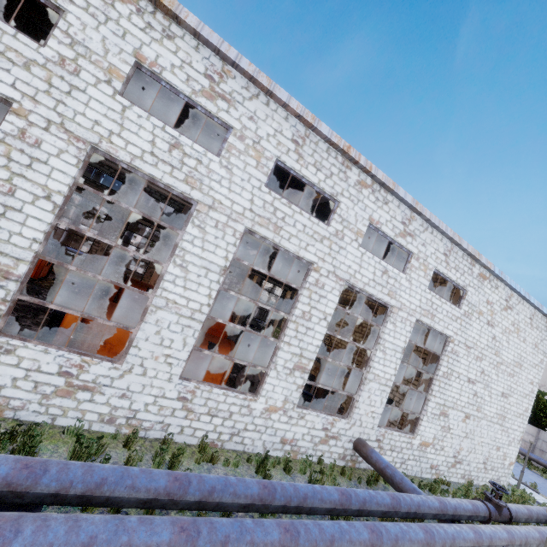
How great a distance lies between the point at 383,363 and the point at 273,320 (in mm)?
18814

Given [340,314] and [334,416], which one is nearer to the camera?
[334,416]

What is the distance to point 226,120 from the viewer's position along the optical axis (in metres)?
8.22

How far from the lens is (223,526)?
4.61 metres

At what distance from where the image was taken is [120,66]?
276 inches

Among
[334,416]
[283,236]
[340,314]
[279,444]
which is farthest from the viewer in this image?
[340,314]

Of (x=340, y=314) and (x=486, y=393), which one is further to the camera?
(x=340, y=314)

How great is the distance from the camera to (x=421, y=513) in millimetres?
8172

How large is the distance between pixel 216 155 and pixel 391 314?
9.34m

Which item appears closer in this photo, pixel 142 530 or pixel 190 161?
pixel 142 530

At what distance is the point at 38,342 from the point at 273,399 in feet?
23.2

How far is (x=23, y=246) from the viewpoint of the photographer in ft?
21.3

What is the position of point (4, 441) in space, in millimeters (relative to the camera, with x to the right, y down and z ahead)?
(-5590, 3492, 5688)

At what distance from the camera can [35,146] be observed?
6.43 meters

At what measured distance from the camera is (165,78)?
7.45m

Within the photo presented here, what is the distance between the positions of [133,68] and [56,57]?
164cm

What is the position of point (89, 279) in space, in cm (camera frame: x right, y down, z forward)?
(-1473, 51, 2188)

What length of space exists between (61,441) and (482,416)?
19.5 meters

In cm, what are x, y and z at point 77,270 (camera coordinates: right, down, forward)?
(-509, -8, 709)

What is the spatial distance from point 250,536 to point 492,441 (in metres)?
18.3

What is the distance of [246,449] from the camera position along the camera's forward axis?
9398mm

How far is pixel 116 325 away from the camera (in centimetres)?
757

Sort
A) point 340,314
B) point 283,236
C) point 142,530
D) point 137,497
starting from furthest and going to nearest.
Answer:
point 340,314, point 283,236, point 137,497, point 142,530
